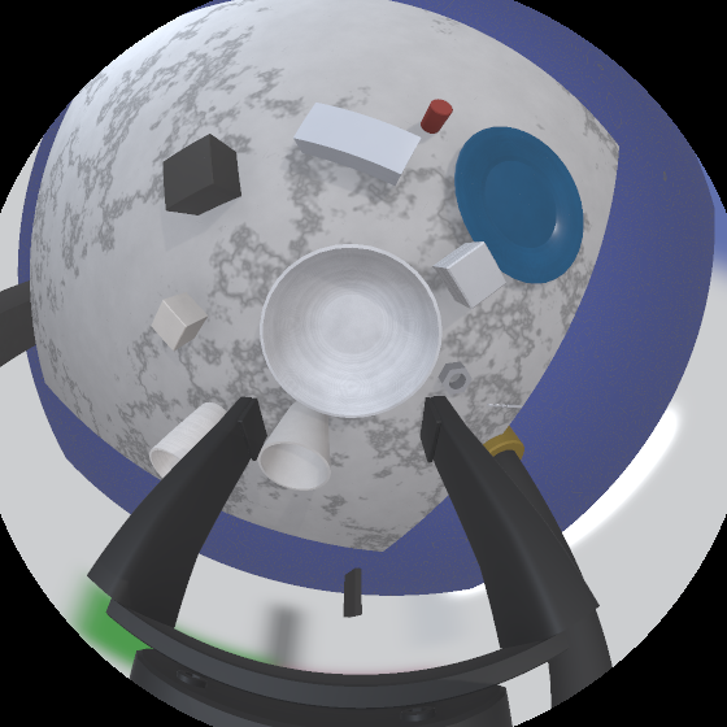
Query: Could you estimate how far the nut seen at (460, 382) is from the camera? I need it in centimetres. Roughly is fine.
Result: About 27 centimetres.
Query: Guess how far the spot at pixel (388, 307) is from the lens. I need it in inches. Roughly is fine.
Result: About 9 inches.
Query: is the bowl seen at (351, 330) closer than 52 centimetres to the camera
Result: Yep.
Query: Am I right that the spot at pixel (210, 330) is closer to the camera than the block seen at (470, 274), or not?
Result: Nope.
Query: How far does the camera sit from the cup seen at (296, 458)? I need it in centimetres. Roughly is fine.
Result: About 27 centimetres.
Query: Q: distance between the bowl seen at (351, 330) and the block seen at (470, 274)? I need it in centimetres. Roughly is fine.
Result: About 13 centimetres.
